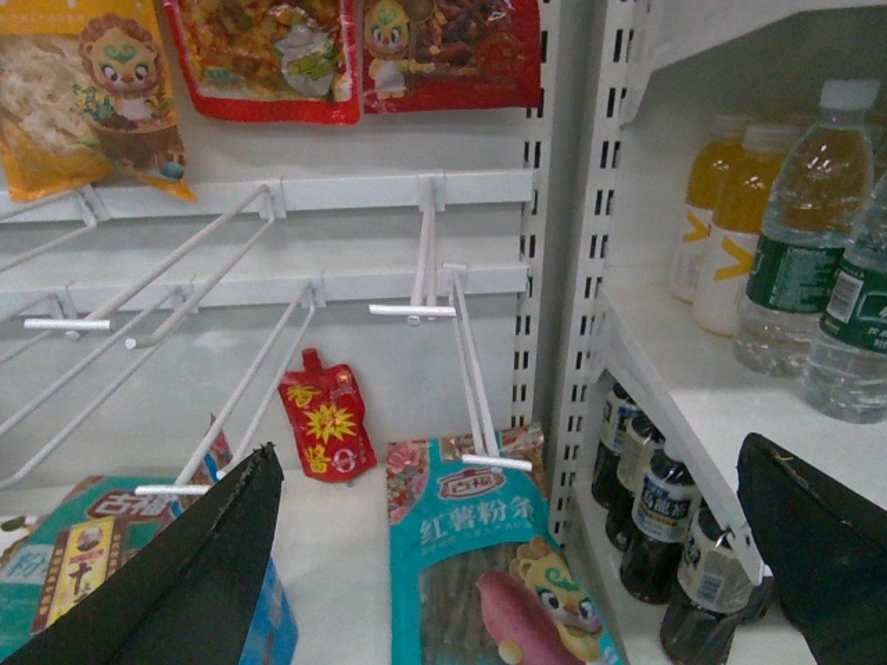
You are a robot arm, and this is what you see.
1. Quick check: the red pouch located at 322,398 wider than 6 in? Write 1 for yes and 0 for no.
0
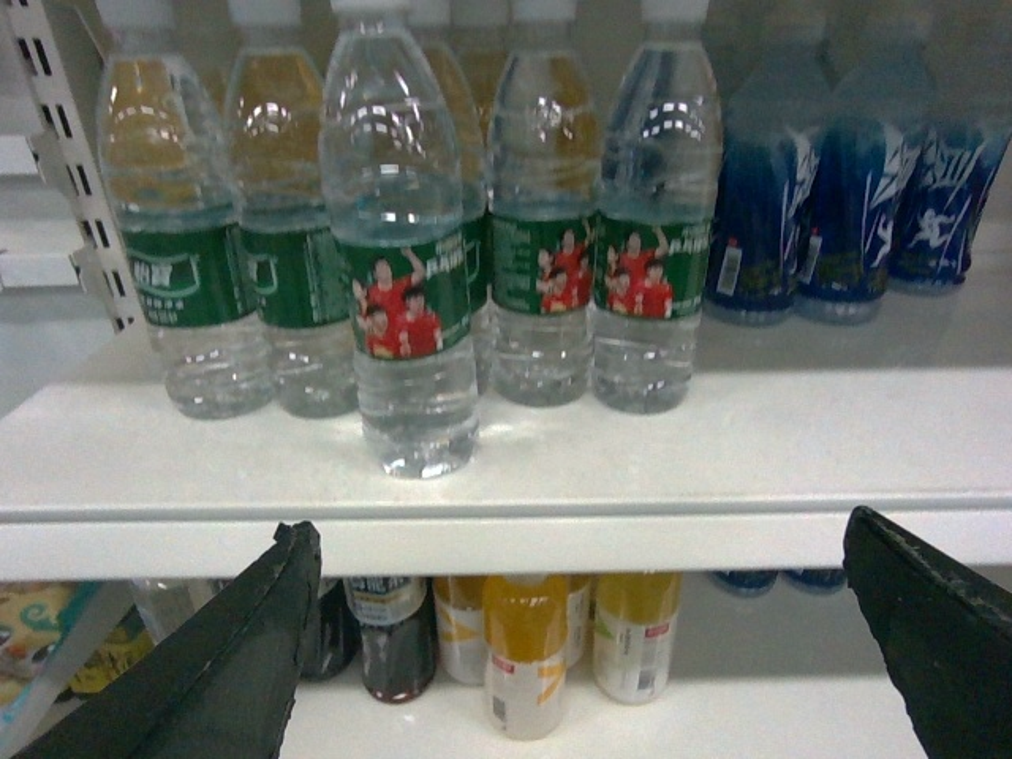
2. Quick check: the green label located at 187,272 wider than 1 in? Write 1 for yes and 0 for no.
1
